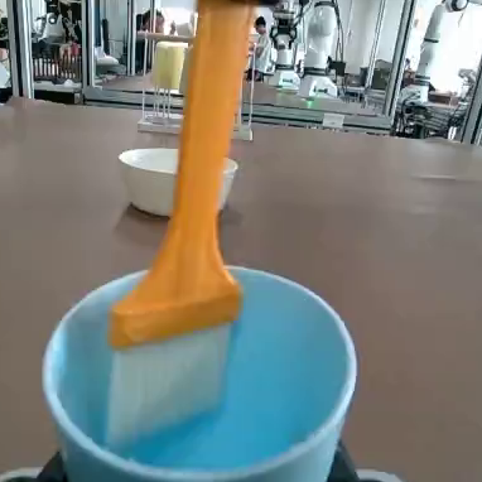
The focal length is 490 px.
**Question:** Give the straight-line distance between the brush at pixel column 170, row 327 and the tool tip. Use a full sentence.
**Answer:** The gap from the gripper tips to the brush at pixel column 170, row 327 is around 5.6 cm.

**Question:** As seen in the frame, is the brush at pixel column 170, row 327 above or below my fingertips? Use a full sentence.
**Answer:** The brush at pixel column 170, row 327 appears above the fingertips in the frame.

